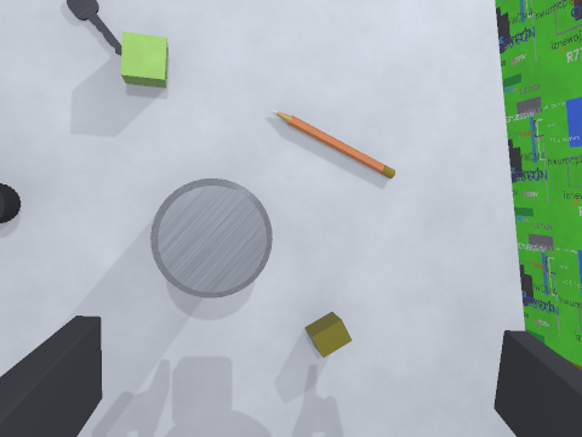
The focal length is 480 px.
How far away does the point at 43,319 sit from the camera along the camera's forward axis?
35.6 cm

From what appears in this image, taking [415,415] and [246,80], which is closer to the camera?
[246,80]

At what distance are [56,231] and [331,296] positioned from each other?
221mm

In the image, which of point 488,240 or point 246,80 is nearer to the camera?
point 246,80

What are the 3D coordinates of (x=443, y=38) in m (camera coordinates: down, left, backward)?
(-0.156, -0.132, -0.410)

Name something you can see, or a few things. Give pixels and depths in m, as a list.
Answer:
- pencil (336,145): 0.388 m
- cube (144,60): 0.333 m
- key (90,13): 0.347 m
- block (327,334): 0.376 m
- can (211,238): 0.258 m

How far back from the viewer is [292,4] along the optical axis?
381 millimetres

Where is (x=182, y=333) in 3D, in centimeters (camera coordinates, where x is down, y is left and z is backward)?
(9.1, 8.6, -37.8)

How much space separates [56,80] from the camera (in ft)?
1.143

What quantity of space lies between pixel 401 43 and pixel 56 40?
27.0cm

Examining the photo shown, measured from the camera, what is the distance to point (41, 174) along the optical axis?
1.148 ft

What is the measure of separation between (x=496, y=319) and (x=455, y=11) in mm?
278

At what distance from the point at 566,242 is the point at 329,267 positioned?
465mm

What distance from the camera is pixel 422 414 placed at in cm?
42.8

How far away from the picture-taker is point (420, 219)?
1.364 ft

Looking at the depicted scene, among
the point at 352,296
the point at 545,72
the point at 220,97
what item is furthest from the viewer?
the point at 545,72

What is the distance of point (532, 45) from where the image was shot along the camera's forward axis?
69.3cm

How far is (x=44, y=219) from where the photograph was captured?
352mm
